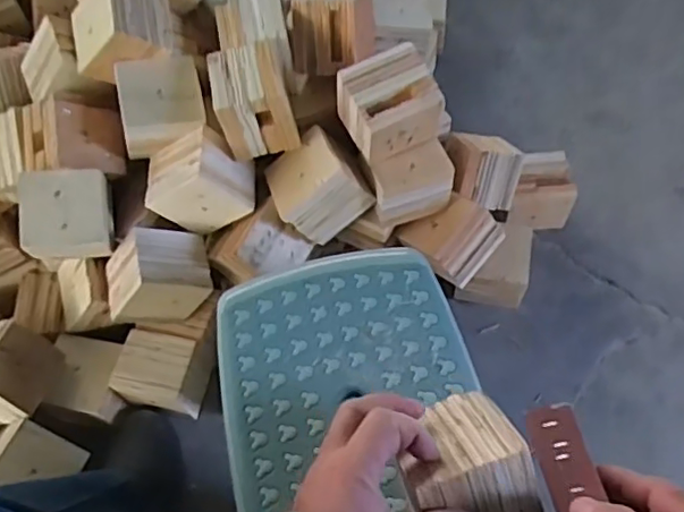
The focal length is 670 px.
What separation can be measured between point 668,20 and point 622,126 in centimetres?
28.7

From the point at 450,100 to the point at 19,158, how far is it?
0.689 metres

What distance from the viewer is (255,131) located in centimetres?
79.0

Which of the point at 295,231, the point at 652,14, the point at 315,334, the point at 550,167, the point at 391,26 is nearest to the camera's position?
the point at 315,334

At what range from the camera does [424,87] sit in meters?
0.757

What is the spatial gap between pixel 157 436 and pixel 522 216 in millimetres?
594

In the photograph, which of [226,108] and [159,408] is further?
[159,408]

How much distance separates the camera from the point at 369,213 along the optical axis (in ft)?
2.832

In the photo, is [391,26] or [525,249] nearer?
[525,249]

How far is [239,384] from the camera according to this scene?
1.971ft

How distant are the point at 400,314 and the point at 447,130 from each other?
15.83 inches

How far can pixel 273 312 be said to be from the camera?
64.1cm

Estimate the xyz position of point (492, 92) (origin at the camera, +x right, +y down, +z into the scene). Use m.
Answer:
(0.268, -0.291, 1.185)

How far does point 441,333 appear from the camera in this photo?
61.3 centimetres

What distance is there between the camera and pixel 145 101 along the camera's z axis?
31.56 inches

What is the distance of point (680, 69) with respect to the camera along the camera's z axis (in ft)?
3.878

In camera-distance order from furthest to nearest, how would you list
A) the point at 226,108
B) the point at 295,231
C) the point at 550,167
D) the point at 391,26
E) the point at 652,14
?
the point at 652,14 > the point at 391,26 > the point at 550,167 > the point at 295,231 > the point at 226,108

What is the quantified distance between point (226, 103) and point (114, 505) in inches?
17.44

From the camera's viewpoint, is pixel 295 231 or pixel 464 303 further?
pixel 464 303

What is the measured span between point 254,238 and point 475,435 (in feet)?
1.426

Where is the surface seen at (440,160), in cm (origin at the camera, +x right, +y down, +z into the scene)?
(12.0, -11.7, 81.4)

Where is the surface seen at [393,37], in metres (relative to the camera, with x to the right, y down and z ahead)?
(0.081, -0.347, 1.064)

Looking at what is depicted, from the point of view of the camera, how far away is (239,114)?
76.1cm
